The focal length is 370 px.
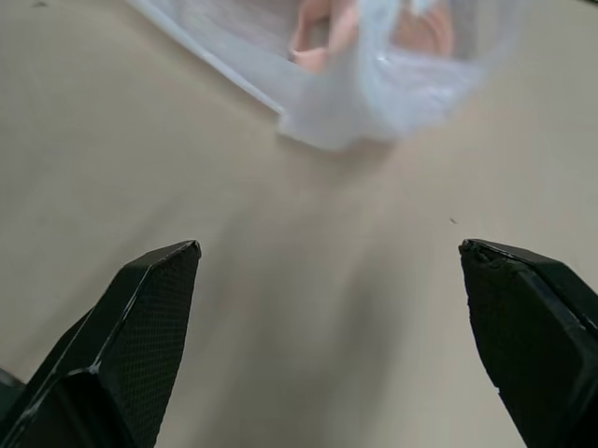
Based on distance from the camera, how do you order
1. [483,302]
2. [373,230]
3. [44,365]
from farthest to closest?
[373,230] > [483,302] > [44,365]

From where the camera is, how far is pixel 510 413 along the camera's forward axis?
0.074m

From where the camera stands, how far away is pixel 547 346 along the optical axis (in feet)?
0.211

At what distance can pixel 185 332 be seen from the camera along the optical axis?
89mm

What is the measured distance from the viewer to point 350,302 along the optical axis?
160 mm

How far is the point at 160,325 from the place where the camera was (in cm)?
7.3

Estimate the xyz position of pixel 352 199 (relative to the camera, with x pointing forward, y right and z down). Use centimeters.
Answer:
(20.1, 3.2, -1.3)

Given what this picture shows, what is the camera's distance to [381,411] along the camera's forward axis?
127 millimetres

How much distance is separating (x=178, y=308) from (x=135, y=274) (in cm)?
1.7

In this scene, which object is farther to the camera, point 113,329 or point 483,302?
point 483,302

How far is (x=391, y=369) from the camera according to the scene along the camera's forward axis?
0.139 meters

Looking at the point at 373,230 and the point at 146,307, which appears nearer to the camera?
the point at 146,307

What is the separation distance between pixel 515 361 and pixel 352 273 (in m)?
0.100

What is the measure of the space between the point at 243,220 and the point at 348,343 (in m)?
0.075

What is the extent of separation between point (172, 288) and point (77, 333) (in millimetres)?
23

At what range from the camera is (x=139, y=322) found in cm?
6.5

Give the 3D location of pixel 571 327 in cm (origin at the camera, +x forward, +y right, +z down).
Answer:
(6.0, 4.6, 1.7)

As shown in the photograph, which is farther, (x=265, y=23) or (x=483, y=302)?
(x=265, y=23)

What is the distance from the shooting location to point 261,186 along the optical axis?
19.6 centimetres

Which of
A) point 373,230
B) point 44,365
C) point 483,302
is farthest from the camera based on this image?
point 373,230

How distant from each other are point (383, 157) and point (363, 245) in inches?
2.57

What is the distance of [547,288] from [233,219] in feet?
0.448

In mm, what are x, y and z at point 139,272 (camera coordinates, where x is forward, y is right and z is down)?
(71, -30, 9)
